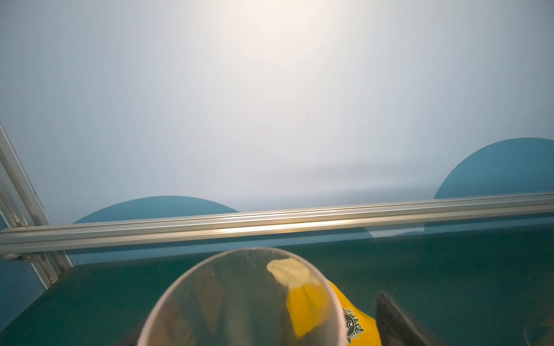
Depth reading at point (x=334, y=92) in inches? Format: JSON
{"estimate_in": 12.9}

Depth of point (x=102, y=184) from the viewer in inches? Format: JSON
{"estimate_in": 12.9}

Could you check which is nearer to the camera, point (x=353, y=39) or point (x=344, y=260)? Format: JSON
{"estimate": "point (x=353, y=39)"}

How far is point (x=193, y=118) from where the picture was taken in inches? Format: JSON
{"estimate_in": 12.4}

